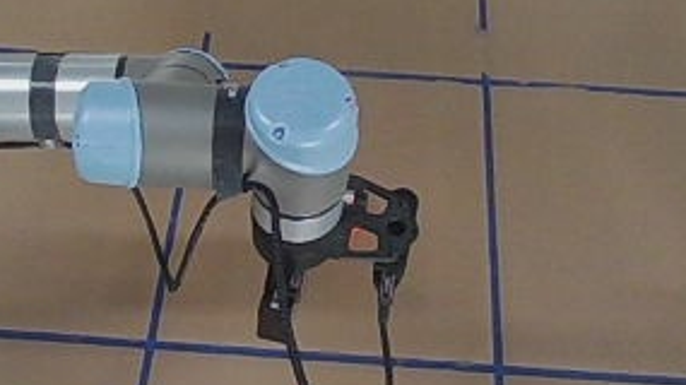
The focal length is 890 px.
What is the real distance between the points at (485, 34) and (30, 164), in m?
0.66
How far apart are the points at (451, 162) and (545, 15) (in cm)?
29.8
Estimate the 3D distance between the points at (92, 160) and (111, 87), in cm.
5.2
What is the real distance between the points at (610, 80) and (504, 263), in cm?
33.1
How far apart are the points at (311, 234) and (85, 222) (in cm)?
51.4
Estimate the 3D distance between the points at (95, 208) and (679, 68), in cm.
82.5
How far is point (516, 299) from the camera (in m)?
1.06
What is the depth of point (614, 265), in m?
1.08
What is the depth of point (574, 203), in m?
1.13
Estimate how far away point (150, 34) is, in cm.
128.2
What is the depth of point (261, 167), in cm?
60.5
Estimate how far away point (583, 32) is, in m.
1.29
